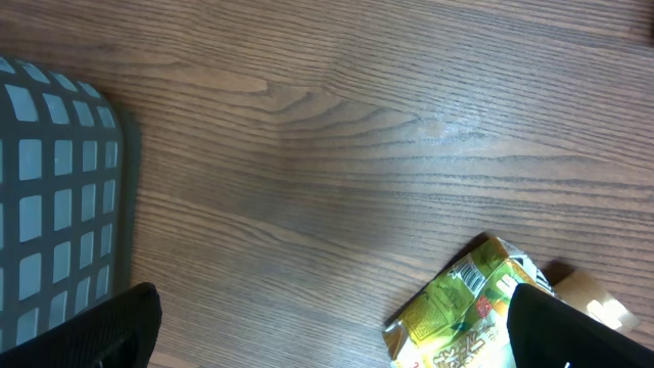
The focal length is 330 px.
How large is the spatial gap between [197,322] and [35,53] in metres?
0.303

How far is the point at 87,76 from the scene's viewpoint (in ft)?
1.019

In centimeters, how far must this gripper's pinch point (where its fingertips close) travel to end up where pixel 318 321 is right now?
23.6

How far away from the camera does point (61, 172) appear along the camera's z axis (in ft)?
0.703

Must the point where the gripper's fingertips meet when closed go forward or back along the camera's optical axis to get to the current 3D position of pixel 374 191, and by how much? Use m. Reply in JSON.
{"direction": "forward", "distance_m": 0.195}

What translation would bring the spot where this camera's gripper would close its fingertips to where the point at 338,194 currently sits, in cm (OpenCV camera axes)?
(1.0, -2.6, 19.9)

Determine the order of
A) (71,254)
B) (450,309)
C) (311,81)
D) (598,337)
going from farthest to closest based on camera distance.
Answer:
1. (311,81)
2. (450,309)
3. (71,254)
4. (598,337)

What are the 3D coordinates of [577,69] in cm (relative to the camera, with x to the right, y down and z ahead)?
(19.6, -9.2, 25.8)

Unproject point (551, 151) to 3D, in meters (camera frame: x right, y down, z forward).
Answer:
(0.181, -0.028, 0.268)

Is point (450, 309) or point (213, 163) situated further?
point (213, 163)

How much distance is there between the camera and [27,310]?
0.202 meters

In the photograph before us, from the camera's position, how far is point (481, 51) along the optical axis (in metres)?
0.265

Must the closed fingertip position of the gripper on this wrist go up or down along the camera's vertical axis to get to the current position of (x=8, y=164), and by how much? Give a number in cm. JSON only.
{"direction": "up", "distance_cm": 4.5}

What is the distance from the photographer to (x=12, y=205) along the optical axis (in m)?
0.184

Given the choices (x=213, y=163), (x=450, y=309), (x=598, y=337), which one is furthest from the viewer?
(x=213, y=163)

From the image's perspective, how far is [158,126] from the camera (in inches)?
12.12

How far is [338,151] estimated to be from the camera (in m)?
0.290

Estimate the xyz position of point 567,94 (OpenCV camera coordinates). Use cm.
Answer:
(19.0, -7.3, 26.1)

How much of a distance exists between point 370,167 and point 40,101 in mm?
232

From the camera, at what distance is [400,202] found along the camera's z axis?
289 mm

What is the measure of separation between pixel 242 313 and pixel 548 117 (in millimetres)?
321

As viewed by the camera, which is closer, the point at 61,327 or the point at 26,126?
the point at 61,327

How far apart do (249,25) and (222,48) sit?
32 mm

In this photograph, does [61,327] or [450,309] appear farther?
[450,309]

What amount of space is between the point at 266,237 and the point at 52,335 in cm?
24.4

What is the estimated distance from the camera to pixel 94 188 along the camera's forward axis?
0.246 m

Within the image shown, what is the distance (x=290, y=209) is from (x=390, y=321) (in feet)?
0.453
